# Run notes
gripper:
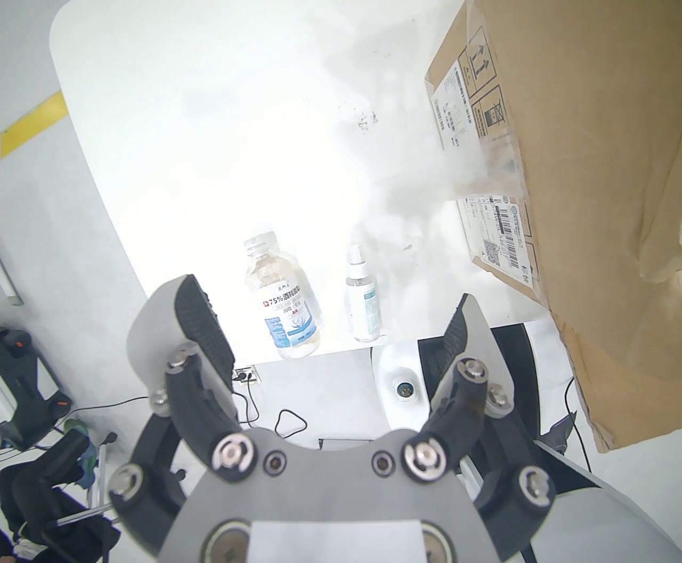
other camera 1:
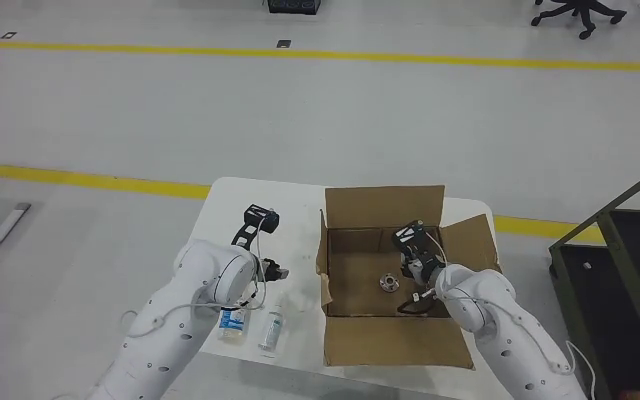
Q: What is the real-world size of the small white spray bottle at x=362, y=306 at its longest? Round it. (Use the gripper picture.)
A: 5 in
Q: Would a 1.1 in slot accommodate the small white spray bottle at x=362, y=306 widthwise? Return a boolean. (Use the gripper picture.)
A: false
